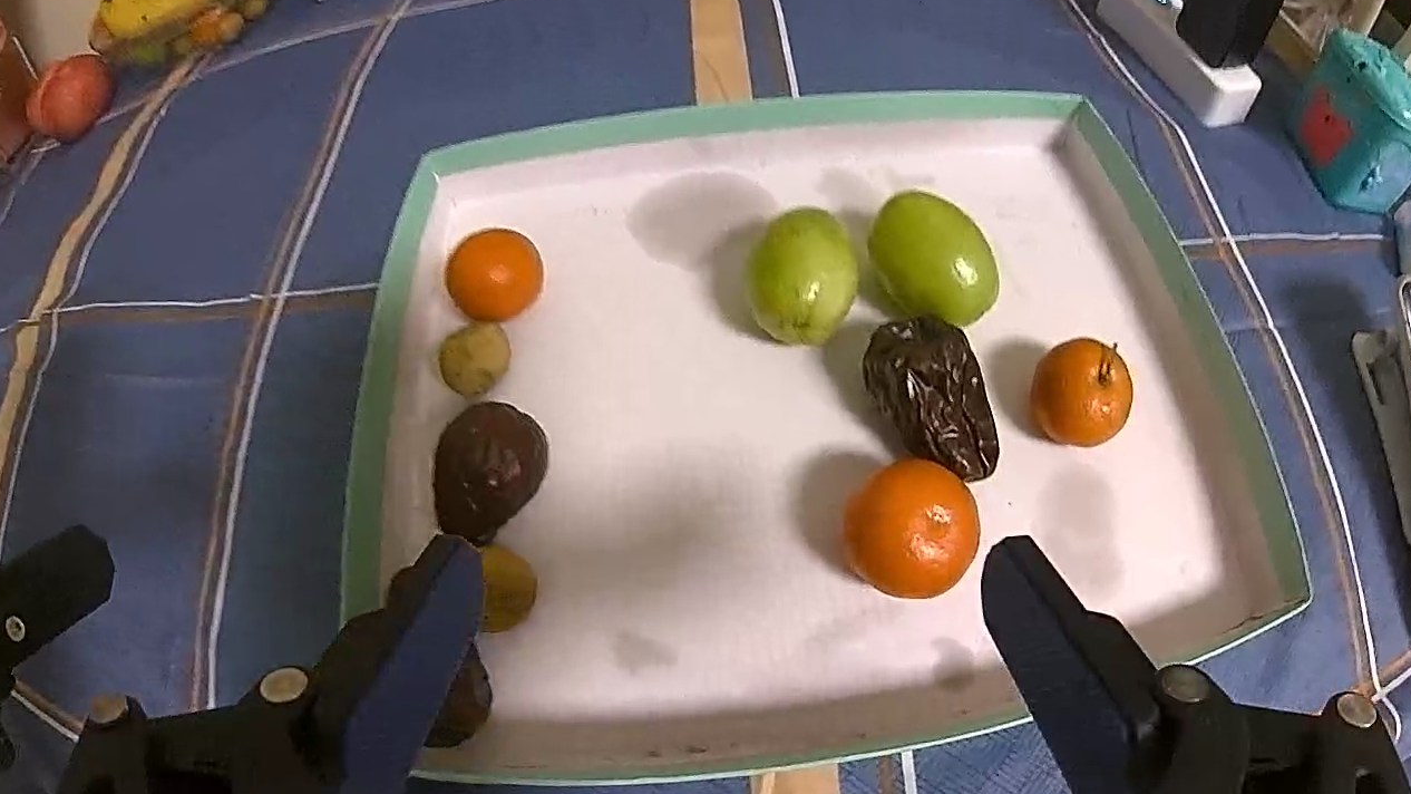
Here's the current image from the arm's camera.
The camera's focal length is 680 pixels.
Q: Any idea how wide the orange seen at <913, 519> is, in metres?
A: 0.036
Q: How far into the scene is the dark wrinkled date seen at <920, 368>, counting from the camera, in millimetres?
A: 189
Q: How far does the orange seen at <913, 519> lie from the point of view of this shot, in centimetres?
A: 16.5
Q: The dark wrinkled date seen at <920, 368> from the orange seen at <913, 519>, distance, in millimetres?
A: 45
